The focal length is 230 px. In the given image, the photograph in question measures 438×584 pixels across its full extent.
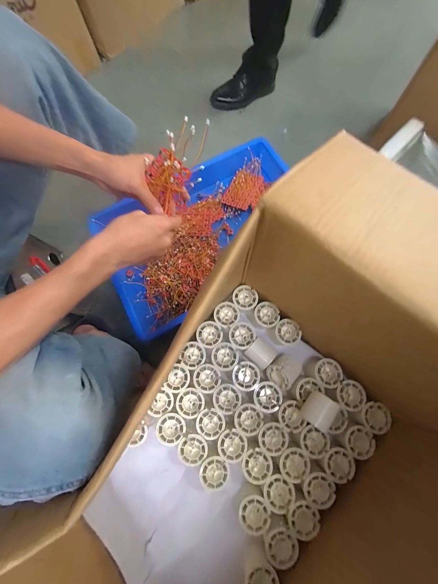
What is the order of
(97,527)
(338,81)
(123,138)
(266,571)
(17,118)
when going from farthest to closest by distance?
(338,81) > (123,138) > (97,527) > (266,571) > (17,118)

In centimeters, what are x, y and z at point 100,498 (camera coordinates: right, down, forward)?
(-22.8, 39.5, 44.7)

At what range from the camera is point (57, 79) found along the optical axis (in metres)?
0.37

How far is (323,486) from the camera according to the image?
1.374ft

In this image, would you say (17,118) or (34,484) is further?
(17,118)

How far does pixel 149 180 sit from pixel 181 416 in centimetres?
43.1

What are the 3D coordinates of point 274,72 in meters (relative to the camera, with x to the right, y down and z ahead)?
(0.207, -0.817, 0.868)

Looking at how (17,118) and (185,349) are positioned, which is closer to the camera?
(17,118)

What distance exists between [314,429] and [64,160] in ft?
2.01

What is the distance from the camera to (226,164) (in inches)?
30.71

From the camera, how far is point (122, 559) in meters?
0.42

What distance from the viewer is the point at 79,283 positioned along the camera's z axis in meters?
0.29

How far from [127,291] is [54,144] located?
0.41 metres

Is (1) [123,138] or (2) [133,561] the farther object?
(1) [123,138]

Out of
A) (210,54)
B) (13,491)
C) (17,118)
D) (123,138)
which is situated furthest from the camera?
(210,54)

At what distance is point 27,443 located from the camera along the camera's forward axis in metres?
0.21

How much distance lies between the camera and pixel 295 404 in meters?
0.45

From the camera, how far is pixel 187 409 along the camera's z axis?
463 millimetres

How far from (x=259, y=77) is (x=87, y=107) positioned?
76.6 centimetres

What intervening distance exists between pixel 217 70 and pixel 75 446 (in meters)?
1.73

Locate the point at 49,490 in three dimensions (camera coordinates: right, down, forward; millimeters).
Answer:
(-151, 176, 208)

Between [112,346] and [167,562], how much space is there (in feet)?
1.30

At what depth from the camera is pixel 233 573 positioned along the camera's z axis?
0.39 metres
